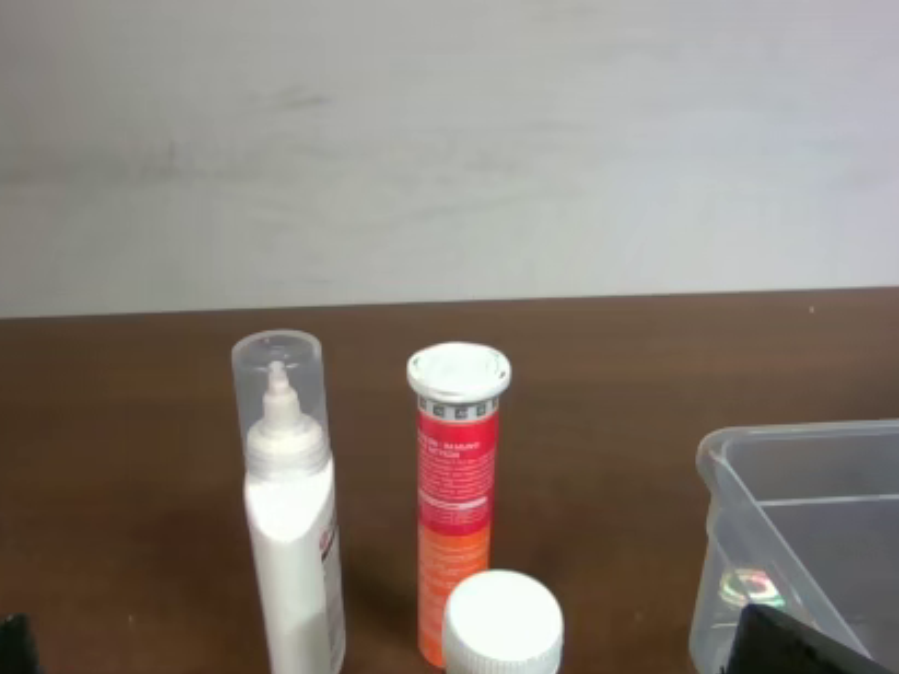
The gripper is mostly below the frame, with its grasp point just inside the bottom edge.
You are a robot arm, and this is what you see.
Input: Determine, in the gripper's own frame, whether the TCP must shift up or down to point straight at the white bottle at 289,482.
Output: Down
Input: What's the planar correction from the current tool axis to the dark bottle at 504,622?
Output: 29 mm to the right, 55 mm down
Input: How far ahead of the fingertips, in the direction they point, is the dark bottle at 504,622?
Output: 62 mm
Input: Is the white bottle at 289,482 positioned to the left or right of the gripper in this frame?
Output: Left
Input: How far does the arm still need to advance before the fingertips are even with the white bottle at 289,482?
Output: 134 mm
